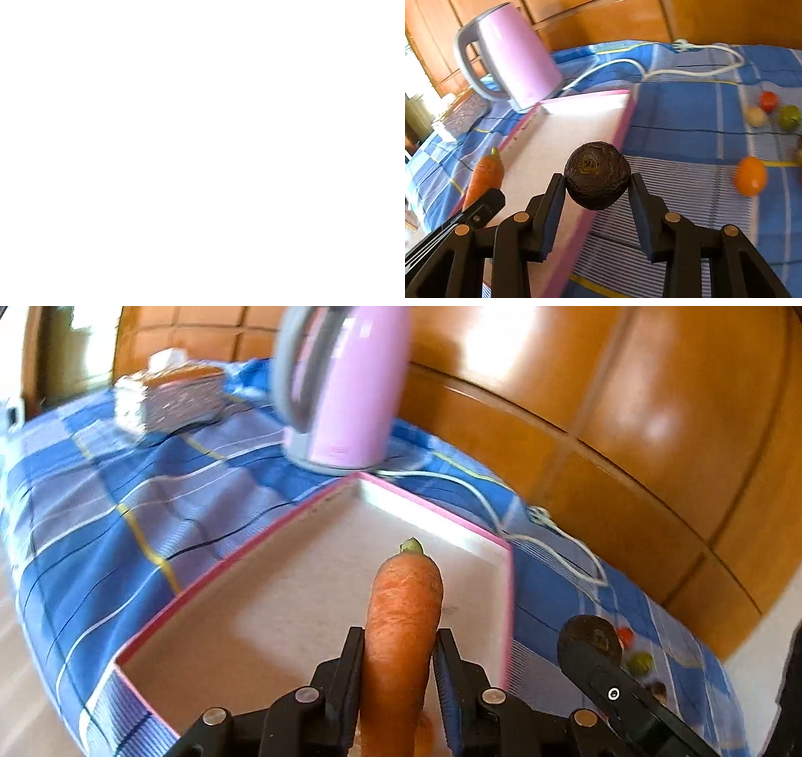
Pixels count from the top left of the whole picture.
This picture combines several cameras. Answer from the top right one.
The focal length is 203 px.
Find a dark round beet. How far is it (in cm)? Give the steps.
Pixel: (597, 174)
Opposite edges: (571, 198), (619, 152)
Apparent size = √((619 − 571)² + (198 − 152)²) = 66 px
Actual size ≈ 4.0 cm
Distance from the camera = focal length × actual size ÷ apparent size = 203 × 4.0 ÷ 66 = 12.3 cm
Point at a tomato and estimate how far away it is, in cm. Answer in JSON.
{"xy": [769, 100], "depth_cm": 19.5}
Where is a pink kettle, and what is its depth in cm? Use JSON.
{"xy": [512, 59], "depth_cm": 37.0}
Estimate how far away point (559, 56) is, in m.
0.560
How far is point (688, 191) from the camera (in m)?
0.176
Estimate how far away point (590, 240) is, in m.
0.168
